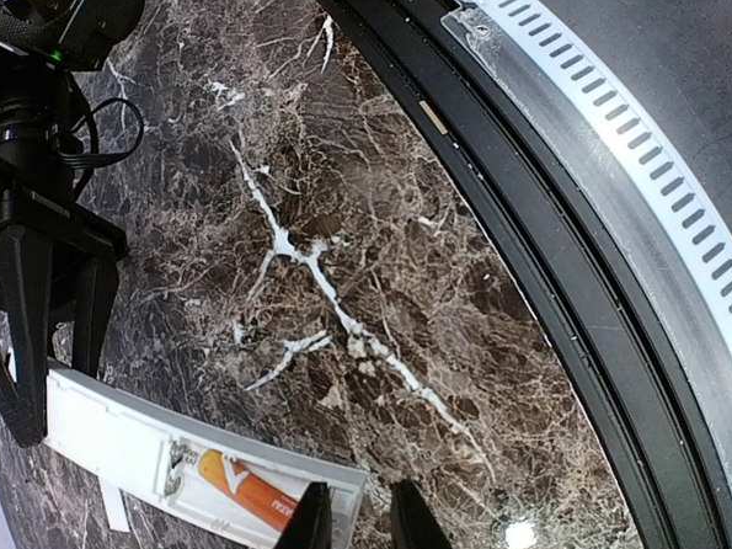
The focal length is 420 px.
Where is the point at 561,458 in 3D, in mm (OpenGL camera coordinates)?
(106, -98, -196)

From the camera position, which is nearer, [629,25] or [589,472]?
[589,472]

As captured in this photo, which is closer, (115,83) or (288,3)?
(288,3)

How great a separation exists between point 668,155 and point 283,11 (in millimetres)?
312

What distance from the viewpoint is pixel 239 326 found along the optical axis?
273 mm

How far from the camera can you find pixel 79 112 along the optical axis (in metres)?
0.21

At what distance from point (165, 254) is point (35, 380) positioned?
20.3 cm

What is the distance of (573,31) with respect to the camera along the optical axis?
22.3 centimetres

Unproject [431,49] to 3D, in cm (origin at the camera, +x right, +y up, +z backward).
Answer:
(4.6, 15.4, -26.1)

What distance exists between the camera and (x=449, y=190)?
0.786 ft

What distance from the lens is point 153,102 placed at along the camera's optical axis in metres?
0.35

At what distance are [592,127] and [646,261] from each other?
8.3 centimetres

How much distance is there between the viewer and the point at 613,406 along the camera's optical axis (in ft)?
0.63

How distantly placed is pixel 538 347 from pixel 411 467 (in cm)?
9.7

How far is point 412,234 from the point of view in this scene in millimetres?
243

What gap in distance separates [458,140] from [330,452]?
205 millimetres

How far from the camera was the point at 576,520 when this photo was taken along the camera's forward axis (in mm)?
186

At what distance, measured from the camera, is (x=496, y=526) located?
20.0 cm

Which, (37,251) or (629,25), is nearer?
(37,251)

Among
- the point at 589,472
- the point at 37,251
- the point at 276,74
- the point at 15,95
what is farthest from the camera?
the point at 276,74

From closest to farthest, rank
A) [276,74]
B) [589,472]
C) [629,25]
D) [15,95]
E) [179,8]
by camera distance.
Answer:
[15,95] → [589,472] → [629,25] → [276,74] → [179,8]

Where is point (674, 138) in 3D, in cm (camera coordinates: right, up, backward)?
(18.3, 7.9, -19.4)

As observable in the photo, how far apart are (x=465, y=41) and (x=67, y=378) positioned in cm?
28.7
